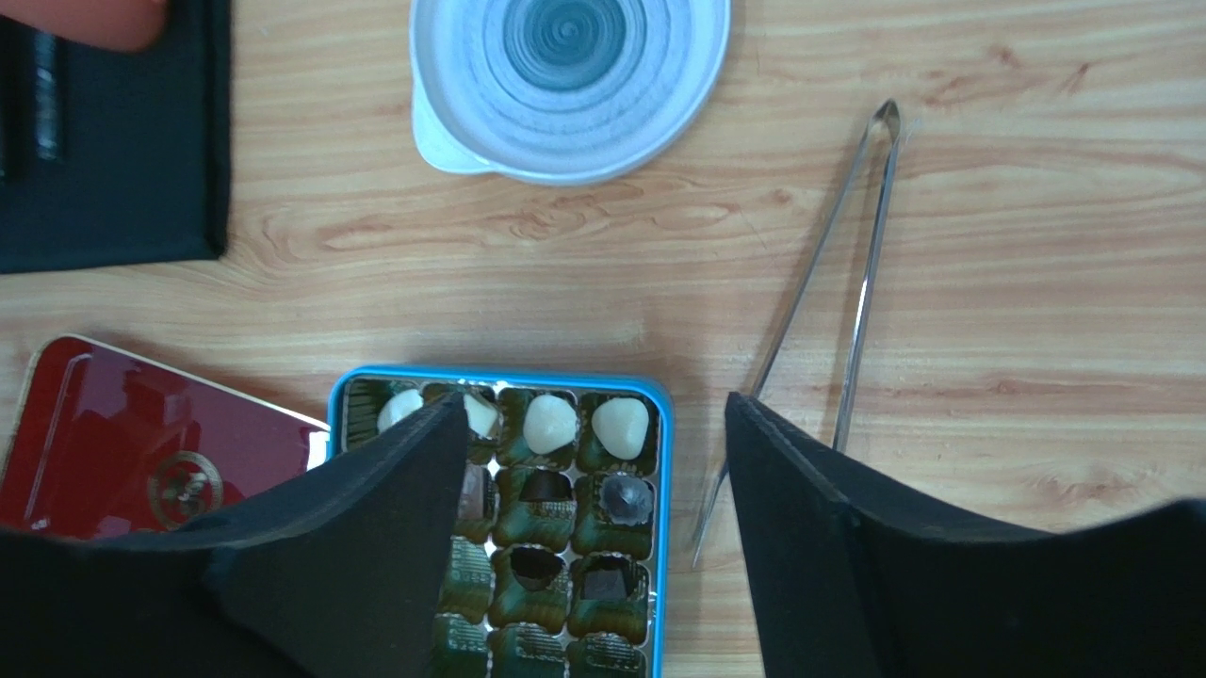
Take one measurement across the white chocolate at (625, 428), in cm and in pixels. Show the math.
Physical size ≈ 3.0 cm
Edge pixels: (591, 419), (646, 434)
Apparent size = √((646 − 591)² + (434 − 419)²) = 57 px
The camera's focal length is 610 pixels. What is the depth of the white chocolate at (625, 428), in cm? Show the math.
Distance = focal length × physical size ÷ apparent size = 610 × 3.0 ÷ 57 = 32.1 cm
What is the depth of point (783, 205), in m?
0.348
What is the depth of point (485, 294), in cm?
37.4
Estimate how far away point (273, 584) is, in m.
0.063
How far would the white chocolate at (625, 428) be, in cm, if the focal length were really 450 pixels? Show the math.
Distance = focal length × physical size ÷ apparent size = 450 × 3.0 ÷ 57 = 23.7 cm
